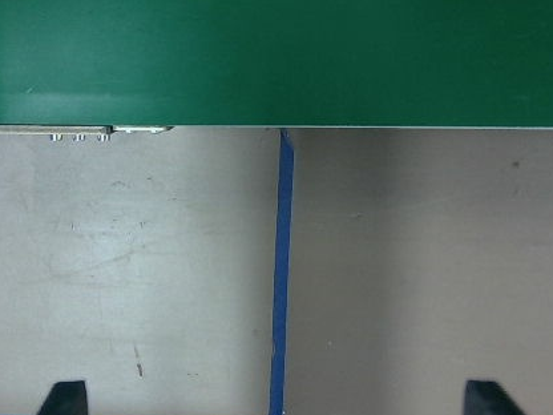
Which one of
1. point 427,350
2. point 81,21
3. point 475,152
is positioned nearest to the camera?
point 81,21

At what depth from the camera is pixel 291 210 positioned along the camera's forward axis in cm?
43.9

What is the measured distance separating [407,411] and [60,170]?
1.015 ft

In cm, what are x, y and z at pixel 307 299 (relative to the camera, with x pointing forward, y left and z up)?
(45.4, -2.2, -6.7)

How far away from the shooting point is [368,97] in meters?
0.354

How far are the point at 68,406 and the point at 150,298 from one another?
320 millimetres

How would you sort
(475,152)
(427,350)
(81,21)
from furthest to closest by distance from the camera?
(427,350)
(475,152)
(81,21)

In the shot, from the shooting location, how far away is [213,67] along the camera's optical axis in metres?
0.346

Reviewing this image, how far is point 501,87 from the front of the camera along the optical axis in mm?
358

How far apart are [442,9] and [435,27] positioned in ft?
0.033

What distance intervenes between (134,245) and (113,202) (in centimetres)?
3.4

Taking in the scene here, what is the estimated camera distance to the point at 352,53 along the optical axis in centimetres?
34.9

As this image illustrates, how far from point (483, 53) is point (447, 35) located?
2.3 cm

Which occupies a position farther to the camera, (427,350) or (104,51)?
(427,350)

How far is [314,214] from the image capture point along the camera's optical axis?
1.446 ft

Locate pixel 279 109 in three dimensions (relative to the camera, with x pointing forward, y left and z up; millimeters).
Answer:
(352, -2, 56)

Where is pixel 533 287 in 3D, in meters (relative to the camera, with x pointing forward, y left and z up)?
(0.462, -0.184, -0.057)

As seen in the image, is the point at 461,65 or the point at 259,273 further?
the point at 259,273

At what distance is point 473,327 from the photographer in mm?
465

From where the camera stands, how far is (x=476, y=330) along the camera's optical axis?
0.466m

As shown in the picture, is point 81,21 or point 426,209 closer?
point 81,21

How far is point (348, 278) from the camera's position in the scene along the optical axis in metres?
0.452

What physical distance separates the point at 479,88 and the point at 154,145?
21.2cm
